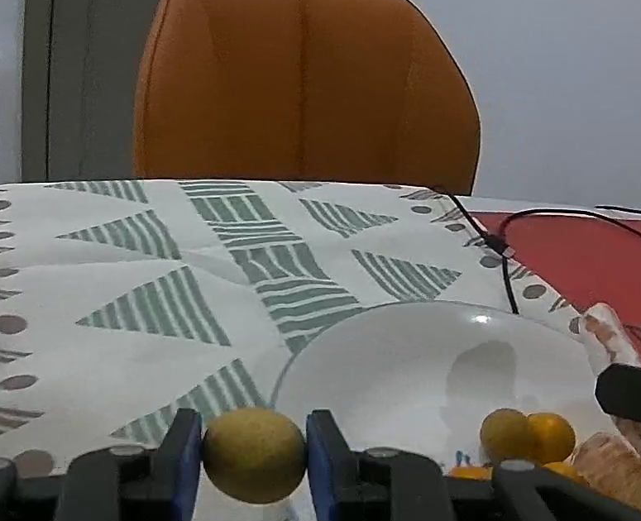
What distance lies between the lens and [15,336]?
27.7 centimetres

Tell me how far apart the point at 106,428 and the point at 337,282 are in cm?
18.5

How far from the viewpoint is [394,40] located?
0.792 meters

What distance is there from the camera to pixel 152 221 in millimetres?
408

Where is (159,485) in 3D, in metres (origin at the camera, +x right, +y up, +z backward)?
(-0.027, -0.038, -0.096)

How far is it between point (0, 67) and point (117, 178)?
0.469m

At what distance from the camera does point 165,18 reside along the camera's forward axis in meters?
0.620

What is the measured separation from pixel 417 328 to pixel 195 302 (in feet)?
0.399

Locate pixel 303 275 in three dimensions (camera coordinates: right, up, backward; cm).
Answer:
(-1.0, -0.9, -38.5)

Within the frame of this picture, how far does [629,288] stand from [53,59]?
1.458m

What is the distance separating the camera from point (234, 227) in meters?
0.424

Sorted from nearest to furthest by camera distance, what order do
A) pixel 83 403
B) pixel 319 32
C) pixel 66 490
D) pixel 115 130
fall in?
pixel 66 490, pixel 83 403, pixel 319 32, pixel 115 130

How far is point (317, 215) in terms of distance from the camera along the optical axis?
46.9cm

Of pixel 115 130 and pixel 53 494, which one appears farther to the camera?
pixel 115 130

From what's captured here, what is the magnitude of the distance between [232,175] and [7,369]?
0.466 m

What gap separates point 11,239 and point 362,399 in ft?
0.782

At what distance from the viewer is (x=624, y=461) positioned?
23.9 centimetres

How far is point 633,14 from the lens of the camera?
87.3cm

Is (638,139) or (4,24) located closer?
(638,139)

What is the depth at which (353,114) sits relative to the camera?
0.803 meters

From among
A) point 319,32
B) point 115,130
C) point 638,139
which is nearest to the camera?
point 319,32

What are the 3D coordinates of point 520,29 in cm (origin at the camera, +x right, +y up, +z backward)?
(40.6, 45.8, -112.3)
